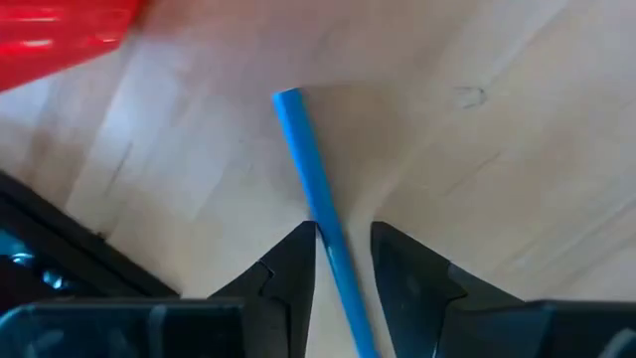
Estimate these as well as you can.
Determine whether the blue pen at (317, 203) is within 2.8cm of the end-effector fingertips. Yes
